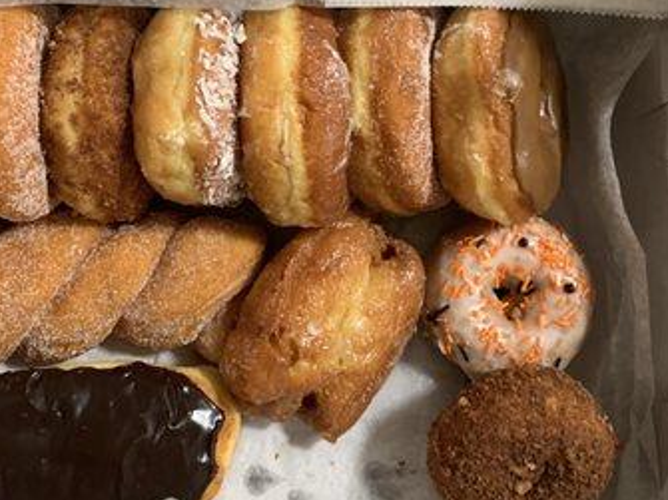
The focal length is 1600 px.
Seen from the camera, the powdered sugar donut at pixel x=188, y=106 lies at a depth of 24.6 inches.
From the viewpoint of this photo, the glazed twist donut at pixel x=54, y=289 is 26.9 inches away.
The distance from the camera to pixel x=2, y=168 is 25.1 inches.
